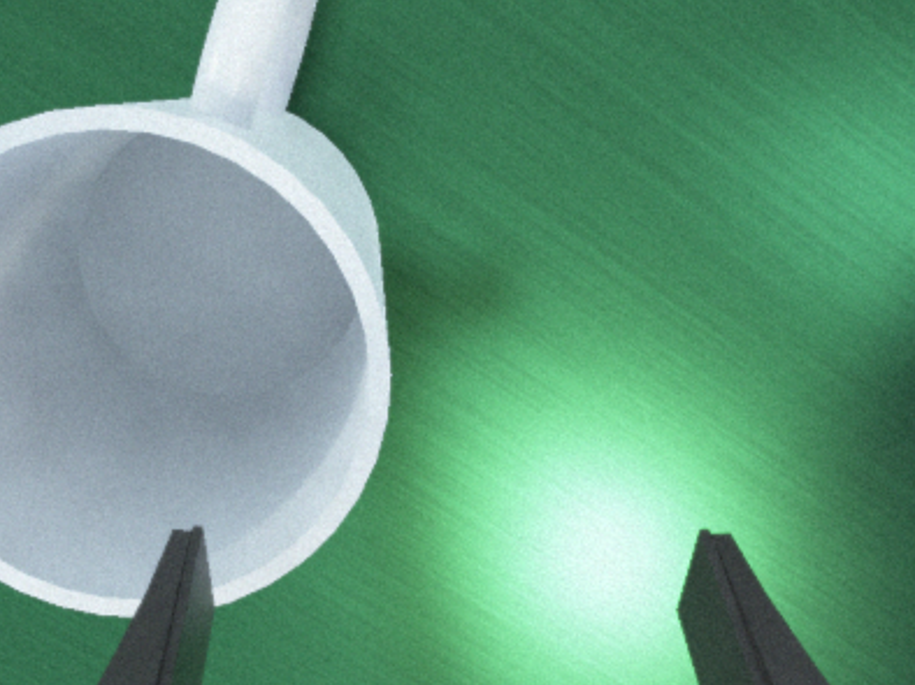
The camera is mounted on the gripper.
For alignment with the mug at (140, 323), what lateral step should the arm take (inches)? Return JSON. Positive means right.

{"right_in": -2.7}

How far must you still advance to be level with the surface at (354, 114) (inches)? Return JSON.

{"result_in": 5.0}

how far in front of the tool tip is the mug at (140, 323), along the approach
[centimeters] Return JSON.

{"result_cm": 10.4}

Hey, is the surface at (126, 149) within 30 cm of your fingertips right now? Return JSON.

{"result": true}

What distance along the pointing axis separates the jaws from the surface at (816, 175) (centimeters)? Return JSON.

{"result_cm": 12.4}

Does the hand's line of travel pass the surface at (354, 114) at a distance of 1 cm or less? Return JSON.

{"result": false}

